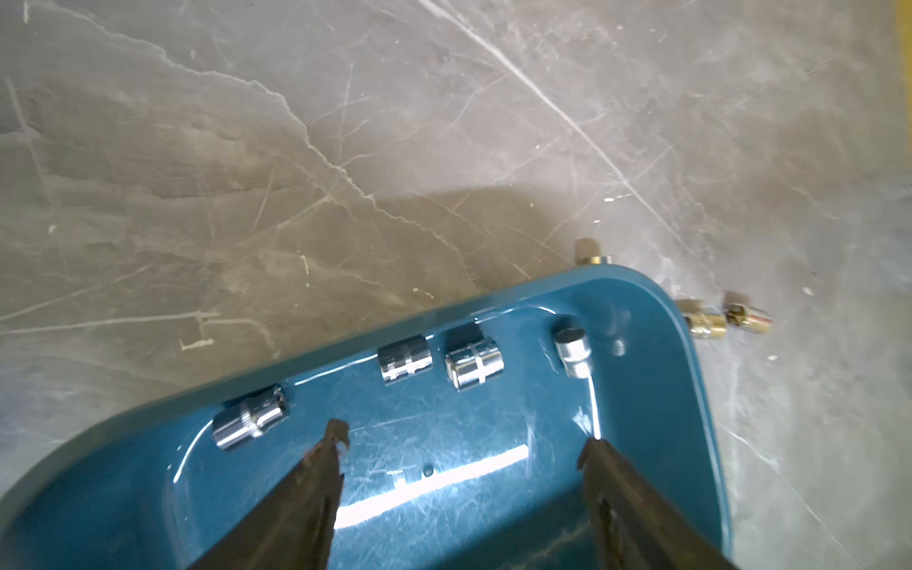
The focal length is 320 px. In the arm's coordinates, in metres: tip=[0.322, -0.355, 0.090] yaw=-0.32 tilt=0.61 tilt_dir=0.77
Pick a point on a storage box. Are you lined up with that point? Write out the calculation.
Storage box: at (642, 394)
Where the gripper would land, going straight down: (414, 390)
Error right in the image: about 0.116 m
Error up in the image: about -0.004 m
Image right, in the arm's axes = (cos(yaw), sin(yaw)) = (cos(-0.32), sin(-0.32)) = (0.949, -0.315)
Image up, in the arm's axes = (-sin(yaw), cos(yaw)) = (0.315, 0.949)
Move = error right * image right + error up * image up = 0.116 * (0.949, -0.315) + (-0.004) * (0.315, 0.949) = (0.109, -0.040) m
New position = tip + move = (0.322, -0.355) + (0.109, -0.040) = (0.431, -0.395) m
Distance to move = sqrt(0.109^2 + (-0.040)^2) = 0.116 m
Lined up (within 0.02 m)? 0.116 >= 0.02, so no
